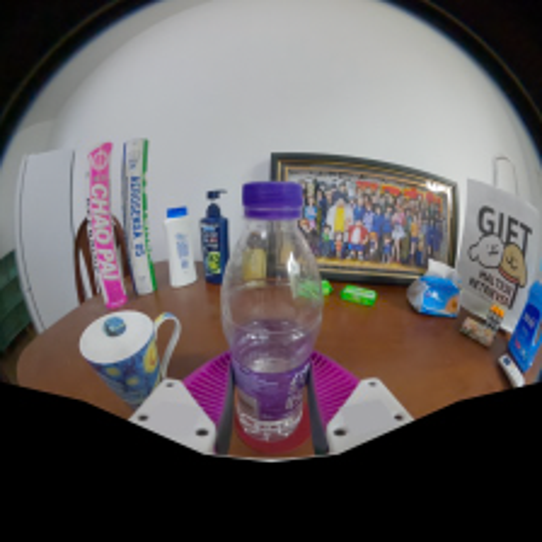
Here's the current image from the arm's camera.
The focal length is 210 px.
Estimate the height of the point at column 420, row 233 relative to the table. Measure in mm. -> 160 mm
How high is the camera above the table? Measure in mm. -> 230 mm
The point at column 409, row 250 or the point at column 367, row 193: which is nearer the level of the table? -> The point at column 409, row 250
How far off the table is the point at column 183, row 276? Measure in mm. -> 28 mm
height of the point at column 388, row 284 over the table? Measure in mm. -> 0 mm
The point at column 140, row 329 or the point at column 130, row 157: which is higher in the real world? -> The point at column 130, row 157
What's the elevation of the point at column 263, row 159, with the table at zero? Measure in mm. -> 338 mm
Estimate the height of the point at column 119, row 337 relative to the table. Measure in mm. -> 77 mm
